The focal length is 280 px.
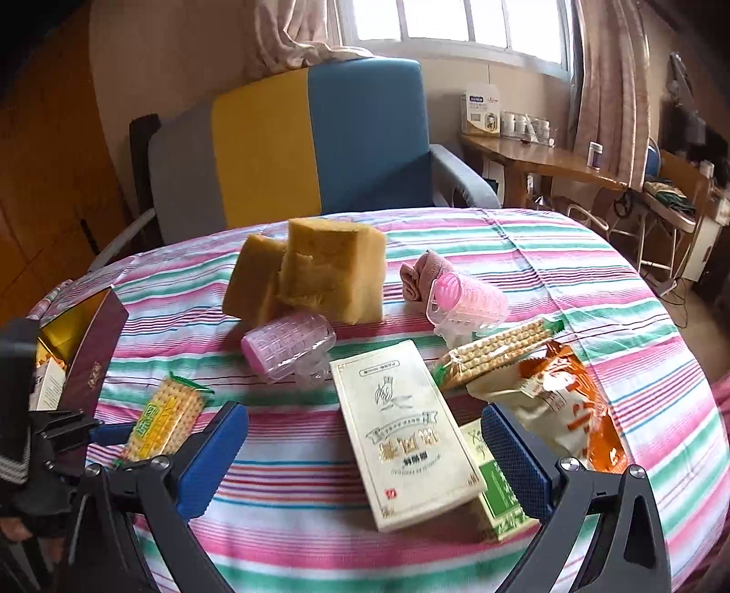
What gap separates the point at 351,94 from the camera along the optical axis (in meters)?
0.670

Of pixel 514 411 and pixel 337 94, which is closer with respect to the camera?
pixel 514 411

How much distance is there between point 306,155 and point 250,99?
1.034 ft

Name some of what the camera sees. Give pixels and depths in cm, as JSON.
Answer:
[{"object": "cream flat carton", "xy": [405, 438], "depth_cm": 12.0}]

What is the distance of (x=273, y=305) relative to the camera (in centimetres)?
20.6

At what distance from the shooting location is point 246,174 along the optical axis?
0.814 meters

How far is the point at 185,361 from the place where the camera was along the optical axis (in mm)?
232

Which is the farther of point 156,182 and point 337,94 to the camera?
point 156,182

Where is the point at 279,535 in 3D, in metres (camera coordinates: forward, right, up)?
(0.124, -0.050, -0.126)

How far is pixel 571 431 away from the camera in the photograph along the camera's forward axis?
0.348ft

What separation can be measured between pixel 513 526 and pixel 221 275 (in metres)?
0.378

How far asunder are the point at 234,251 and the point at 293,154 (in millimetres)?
601

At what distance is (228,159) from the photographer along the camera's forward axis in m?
0.782

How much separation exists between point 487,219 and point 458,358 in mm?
302

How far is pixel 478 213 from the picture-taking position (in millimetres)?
382

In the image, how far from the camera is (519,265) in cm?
28.3

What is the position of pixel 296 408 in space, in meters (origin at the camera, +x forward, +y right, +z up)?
(0.192, -0.049, -0.063)

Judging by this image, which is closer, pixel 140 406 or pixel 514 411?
pixel 514 411
